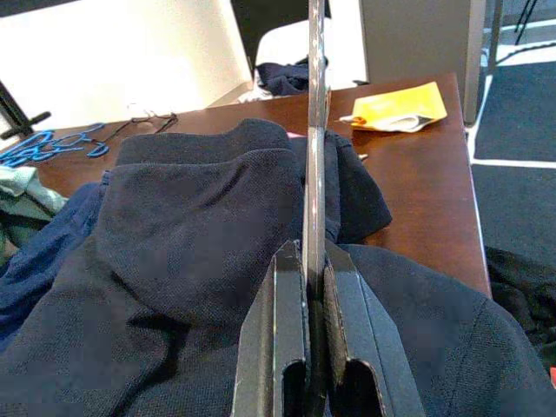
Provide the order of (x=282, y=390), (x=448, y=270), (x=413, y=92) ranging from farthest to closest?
1. (x=413, y=92)
2. (x=448, y=270)
3. (x=282, y=390)

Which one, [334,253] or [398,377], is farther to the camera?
[334,253]

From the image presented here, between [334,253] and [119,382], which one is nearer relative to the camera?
[334,253]

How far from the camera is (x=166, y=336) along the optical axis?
0.16m

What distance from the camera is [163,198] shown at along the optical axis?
0.615 ft

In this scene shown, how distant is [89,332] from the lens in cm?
16.7

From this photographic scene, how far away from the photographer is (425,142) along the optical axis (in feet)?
1.26

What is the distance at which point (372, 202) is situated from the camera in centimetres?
27.1

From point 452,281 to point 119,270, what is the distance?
18.3cm

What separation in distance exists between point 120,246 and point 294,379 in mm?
146

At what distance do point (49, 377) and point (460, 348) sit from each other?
0.19 metres

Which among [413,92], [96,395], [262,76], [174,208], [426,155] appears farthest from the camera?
[262,76]

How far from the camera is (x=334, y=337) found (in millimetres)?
73

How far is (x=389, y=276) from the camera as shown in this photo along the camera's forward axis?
21.1 centimetres

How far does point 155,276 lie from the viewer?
16.7cm

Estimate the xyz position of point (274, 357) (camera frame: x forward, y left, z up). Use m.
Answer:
(0.066, 0.001, -0.028)

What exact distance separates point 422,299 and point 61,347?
0.603ft

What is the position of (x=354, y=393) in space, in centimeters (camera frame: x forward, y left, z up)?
(6.6, -1.4, -3.5)

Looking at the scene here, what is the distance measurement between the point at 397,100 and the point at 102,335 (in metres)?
0.43

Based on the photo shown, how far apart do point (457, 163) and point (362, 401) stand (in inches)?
12.95

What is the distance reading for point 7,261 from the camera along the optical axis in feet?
1.18

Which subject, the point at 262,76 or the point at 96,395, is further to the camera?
the point at 262,76

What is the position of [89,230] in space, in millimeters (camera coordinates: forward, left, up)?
(321, 173, -22)
